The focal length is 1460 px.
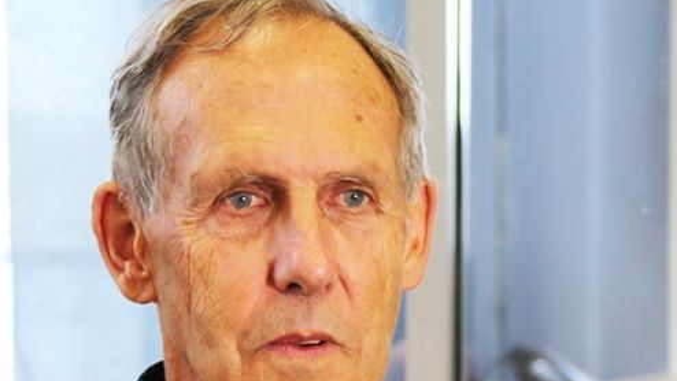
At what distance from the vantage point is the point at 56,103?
2.94 meters

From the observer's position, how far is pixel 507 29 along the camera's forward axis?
8.97 ft

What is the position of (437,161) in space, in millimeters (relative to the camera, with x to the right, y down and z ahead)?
(185, -55, 2726)

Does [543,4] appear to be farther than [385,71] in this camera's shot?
Yes

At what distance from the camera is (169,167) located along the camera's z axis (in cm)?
145

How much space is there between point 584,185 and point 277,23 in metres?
1.40

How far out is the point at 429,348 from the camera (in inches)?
109

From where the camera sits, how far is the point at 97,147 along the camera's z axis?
294 cm

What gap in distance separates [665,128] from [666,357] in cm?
42

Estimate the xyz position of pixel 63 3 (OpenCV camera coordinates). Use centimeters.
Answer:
(-55, -37, 293)

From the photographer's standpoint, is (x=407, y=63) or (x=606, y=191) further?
(x=606, y=191)

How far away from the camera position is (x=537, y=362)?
9.06ft

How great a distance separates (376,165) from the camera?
1.44 meters

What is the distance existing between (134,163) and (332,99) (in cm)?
22

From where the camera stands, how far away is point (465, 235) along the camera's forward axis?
2.76m

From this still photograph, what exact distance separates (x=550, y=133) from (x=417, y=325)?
0.44m

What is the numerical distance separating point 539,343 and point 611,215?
277mm

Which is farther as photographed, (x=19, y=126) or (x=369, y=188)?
(x=19, y=126)

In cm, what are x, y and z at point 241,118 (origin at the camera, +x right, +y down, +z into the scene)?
(-9, -7, 140)

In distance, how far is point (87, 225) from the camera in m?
2.94

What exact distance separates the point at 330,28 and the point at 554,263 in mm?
1375
